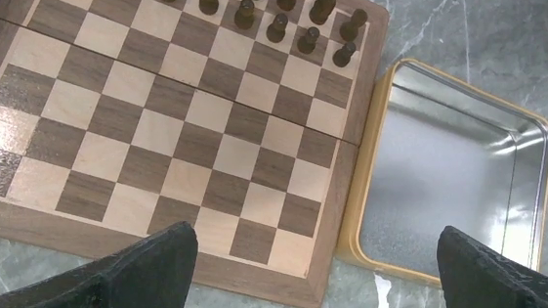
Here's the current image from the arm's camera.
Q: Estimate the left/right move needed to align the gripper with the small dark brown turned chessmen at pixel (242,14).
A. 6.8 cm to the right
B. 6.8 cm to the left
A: B
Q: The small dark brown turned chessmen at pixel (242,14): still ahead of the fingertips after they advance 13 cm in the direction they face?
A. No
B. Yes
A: B
